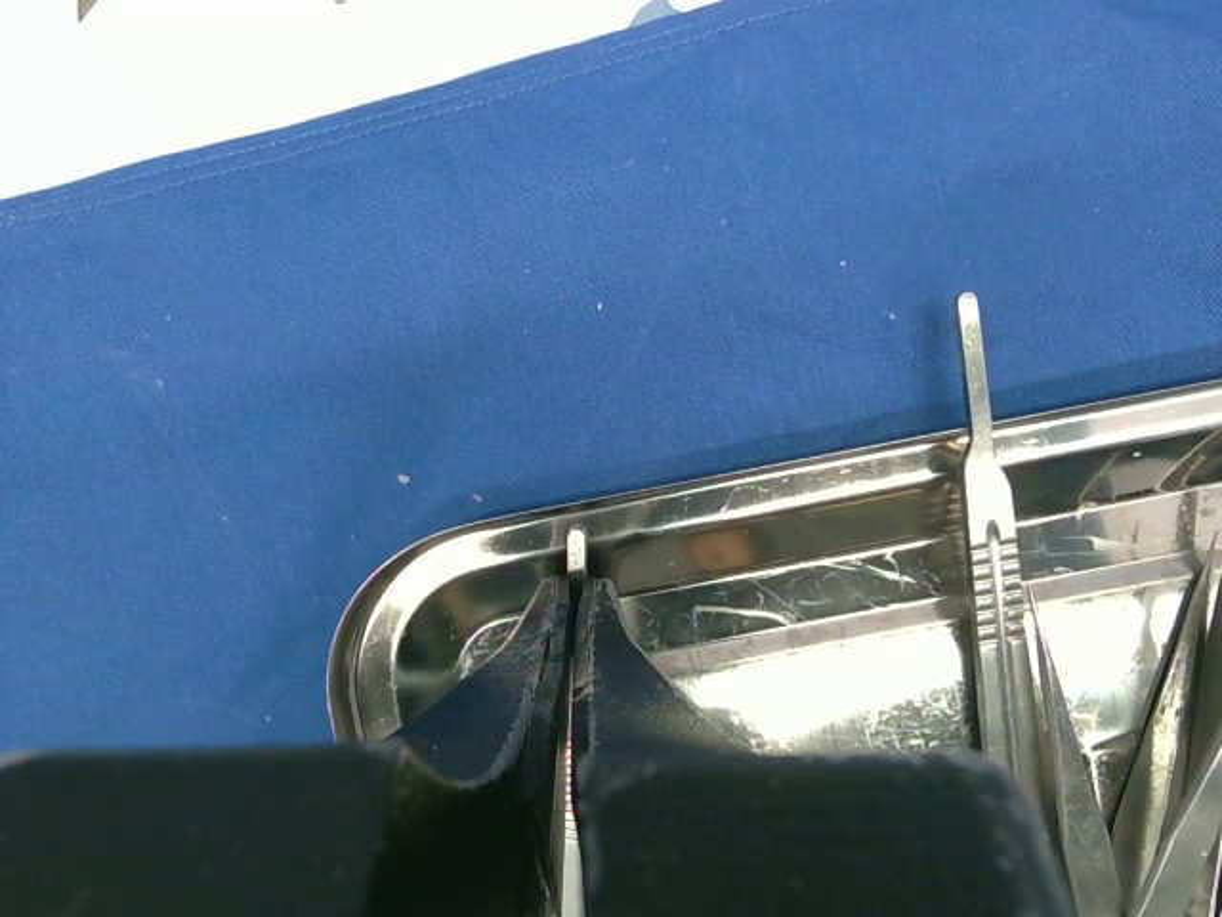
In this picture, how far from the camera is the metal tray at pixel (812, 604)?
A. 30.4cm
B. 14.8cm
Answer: B. 14.8cm
